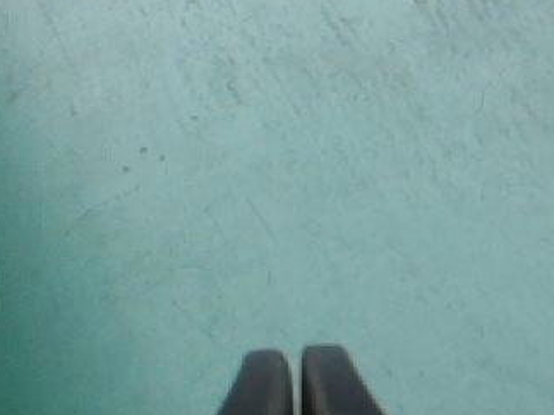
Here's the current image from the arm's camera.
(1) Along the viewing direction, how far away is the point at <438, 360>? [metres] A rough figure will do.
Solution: 0.30 metres.
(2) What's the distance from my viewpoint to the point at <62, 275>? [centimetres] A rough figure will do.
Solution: 34 centimetres.
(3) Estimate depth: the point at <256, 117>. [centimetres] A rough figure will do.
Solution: 39 centimetres.
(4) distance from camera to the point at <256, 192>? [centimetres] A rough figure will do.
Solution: 36 centimetres.
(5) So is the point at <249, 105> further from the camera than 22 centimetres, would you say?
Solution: Yes.
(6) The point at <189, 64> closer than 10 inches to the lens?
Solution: No.
